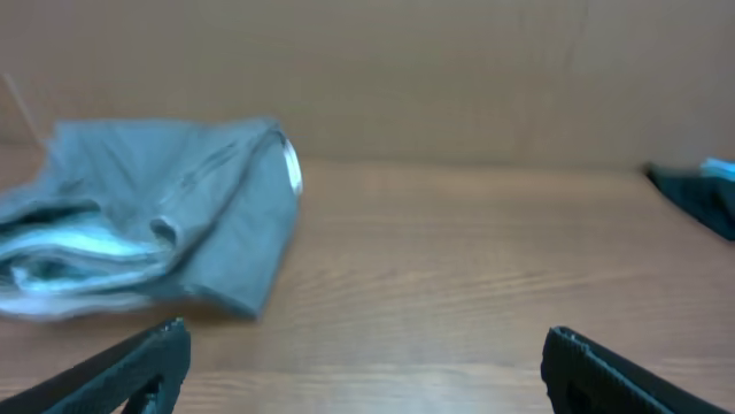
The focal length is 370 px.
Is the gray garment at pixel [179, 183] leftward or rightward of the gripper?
left

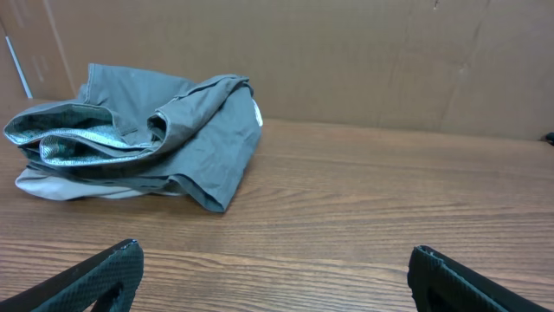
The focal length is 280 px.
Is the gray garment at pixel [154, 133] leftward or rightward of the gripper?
left

